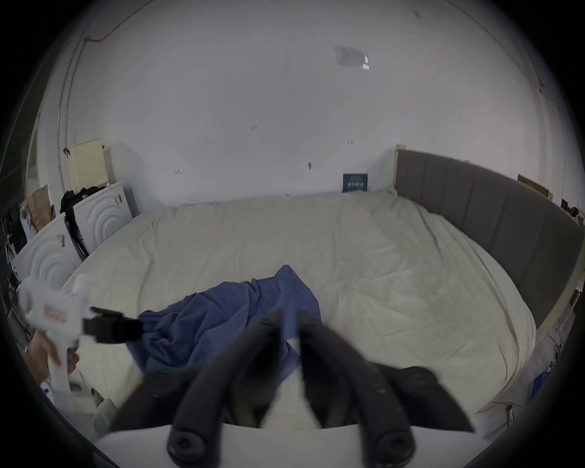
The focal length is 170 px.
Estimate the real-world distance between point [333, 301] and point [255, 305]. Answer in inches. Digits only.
6.6
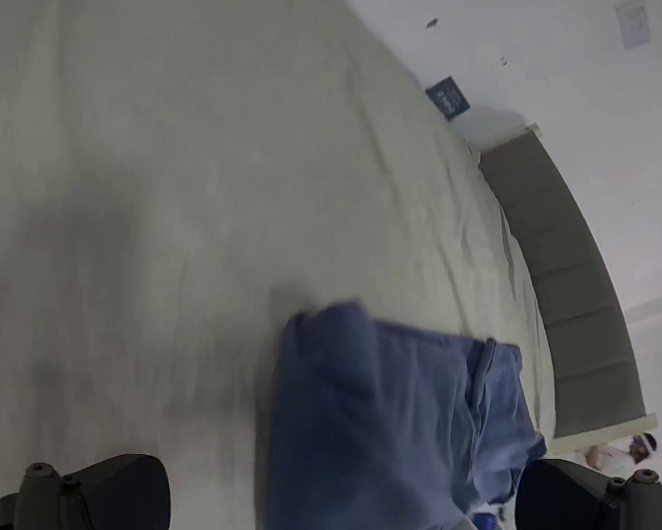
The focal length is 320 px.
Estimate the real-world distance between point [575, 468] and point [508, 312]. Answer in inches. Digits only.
25.8
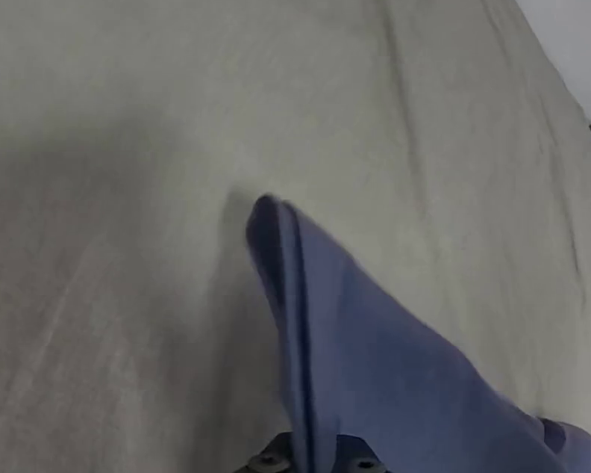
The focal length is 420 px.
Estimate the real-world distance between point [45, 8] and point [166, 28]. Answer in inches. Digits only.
1.9
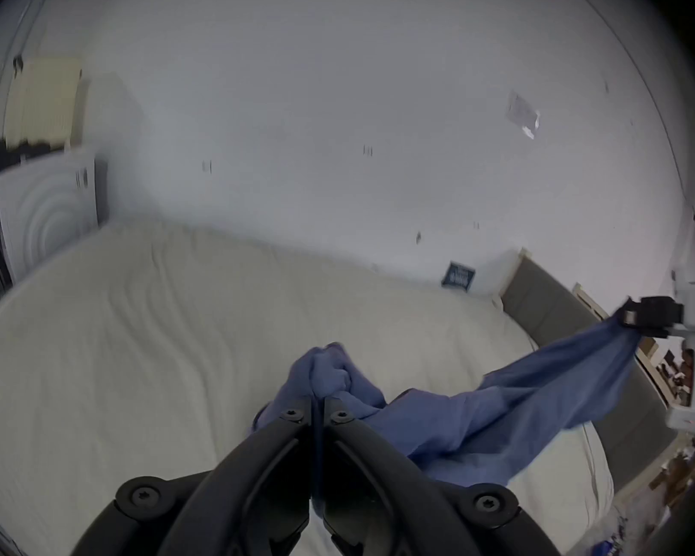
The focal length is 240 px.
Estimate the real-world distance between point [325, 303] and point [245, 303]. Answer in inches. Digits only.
9.1
